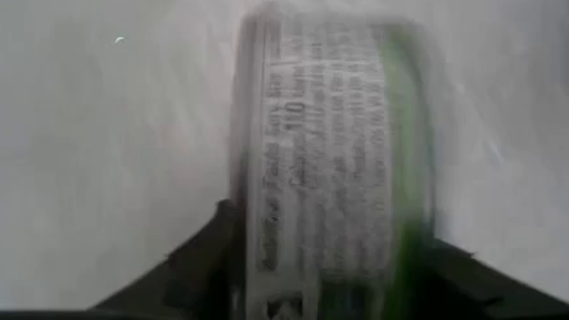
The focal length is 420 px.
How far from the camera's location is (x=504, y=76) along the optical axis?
6.18 inches

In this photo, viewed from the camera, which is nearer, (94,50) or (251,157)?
(251,157)

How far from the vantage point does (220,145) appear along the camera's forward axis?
6.12 inches

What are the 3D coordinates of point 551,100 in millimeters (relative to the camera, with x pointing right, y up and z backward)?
(98, 22, -155)

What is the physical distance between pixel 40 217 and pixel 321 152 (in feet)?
0.428

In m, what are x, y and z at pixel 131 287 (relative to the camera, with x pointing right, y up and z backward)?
(-0.024, -0.020, -0.063)

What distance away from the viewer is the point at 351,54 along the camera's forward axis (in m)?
0.083

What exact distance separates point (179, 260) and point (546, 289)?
0.134 metres

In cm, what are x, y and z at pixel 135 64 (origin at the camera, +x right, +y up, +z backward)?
(-5.9, 3.8, -16.0)

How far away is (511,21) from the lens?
0.524 feet

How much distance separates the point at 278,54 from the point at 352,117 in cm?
2.0

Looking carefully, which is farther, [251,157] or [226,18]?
[226,18]

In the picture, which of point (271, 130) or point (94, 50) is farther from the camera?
point (94, 50)

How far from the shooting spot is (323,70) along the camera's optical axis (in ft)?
0.261

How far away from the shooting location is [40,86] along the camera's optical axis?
160 millimetres

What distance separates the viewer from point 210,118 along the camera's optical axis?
0.157m

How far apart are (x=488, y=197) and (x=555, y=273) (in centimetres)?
3.3

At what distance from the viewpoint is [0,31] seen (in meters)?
0.163

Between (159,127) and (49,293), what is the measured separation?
7.3 cm

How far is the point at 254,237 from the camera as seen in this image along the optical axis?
6.9 cm

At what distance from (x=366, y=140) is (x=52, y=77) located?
141 millimetres
